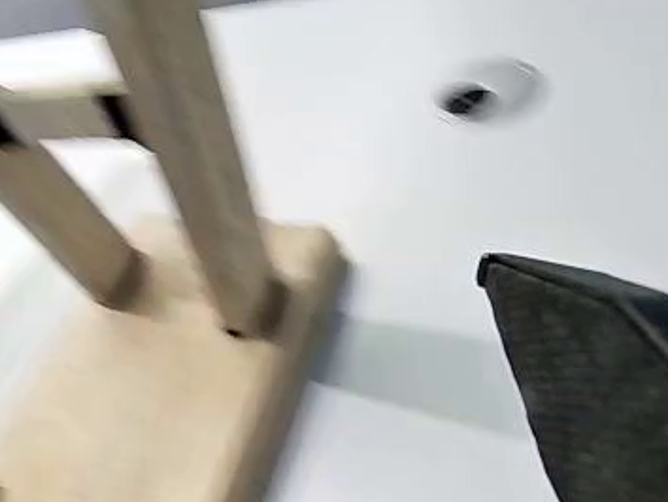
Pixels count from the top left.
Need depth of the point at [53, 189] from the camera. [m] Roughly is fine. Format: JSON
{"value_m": 0.24}
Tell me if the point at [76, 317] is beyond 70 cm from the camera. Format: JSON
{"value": false}
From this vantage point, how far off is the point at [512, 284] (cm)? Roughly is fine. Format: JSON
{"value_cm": 9}
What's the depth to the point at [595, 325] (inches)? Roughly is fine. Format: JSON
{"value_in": 3}
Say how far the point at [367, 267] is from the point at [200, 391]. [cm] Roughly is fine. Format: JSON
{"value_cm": 10}
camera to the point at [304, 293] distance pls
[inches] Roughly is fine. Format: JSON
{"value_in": 10}
